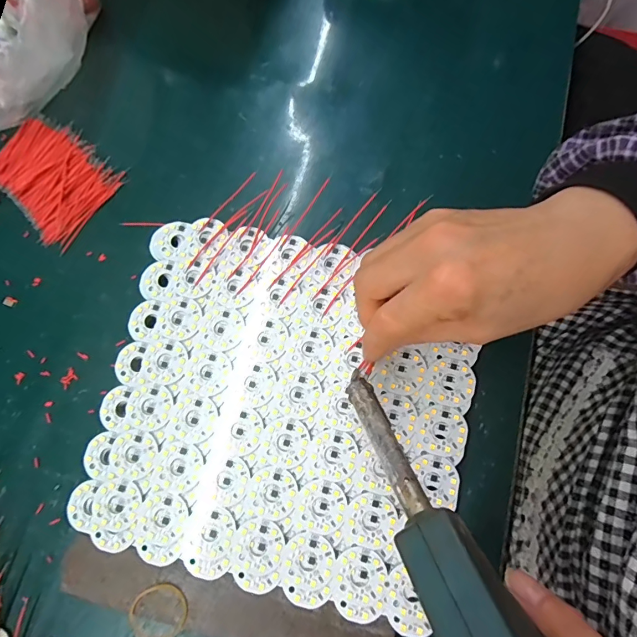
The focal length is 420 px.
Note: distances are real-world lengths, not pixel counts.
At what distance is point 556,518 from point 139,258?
352mm

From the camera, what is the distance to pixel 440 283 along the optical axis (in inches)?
7.50

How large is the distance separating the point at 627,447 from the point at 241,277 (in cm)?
25.7

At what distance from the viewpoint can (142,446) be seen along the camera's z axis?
0.873 ft

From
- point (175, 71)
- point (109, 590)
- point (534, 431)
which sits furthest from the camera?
point (175, 71)

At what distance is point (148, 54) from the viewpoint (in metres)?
0.366

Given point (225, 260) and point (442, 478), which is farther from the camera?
point (225, 260)

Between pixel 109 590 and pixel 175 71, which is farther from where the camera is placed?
pixel 175 71

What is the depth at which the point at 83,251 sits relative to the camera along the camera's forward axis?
32.3 cm

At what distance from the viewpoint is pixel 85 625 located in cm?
25.2

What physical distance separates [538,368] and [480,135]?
19.9cm

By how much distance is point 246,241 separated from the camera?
0.302 m

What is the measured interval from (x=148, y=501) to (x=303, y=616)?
116mm

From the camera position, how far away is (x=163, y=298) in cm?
29.4

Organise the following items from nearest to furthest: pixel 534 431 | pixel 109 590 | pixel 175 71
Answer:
1. pixel 109 590
2. pixel 534 431
3. pixel 175 71

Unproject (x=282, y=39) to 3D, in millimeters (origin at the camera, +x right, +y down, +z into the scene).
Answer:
(-30, -237, 364)

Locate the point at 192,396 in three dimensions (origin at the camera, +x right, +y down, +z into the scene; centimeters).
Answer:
(-8.3, 5.2, 27.3)

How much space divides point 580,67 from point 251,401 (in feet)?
1.867

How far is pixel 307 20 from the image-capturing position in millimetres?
371

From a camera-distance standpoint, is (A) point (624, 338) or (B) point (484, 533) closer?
(B) point (484, 533)

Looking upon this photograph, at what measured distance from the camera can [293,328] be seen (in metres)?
0.283

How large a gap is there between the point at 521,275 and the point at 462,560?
0.124 m

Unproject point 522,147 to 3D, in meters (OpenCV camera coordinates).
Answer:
(0.156, -0.131, 0.327)
